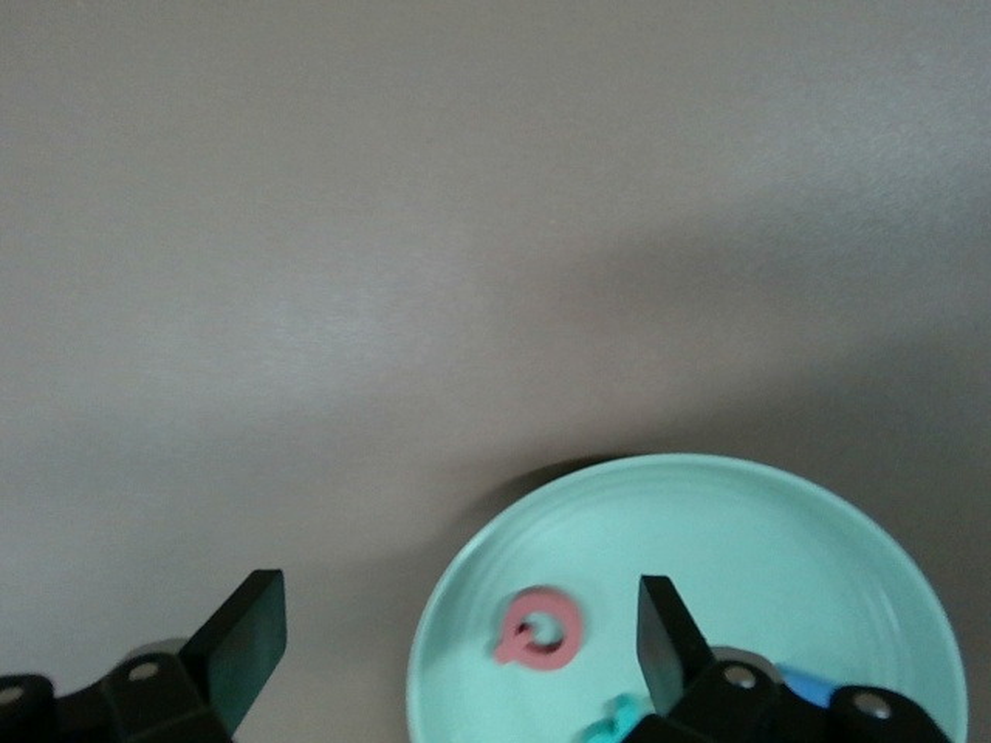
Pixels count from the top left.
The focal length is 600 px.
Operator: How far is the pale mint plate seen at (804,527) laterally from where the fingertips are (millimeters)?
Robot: Right 123 millimeters
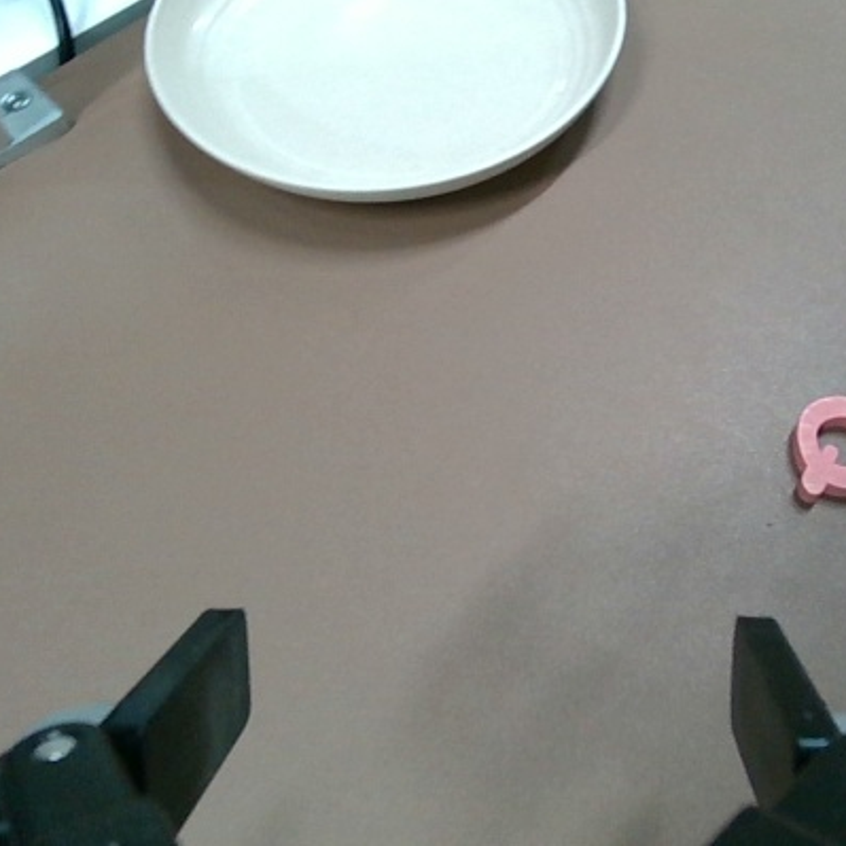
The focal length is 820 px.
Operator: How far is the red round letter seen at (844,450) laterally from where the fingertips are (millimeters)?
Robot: Right 110 millimeters
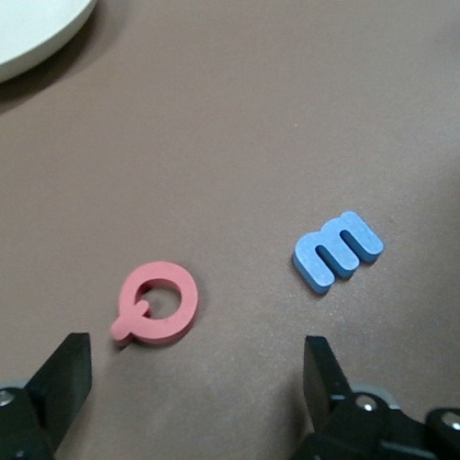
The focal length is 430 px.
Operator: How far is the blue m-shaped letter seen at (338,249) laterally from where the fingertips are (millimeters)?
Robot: Right 59 millimeters
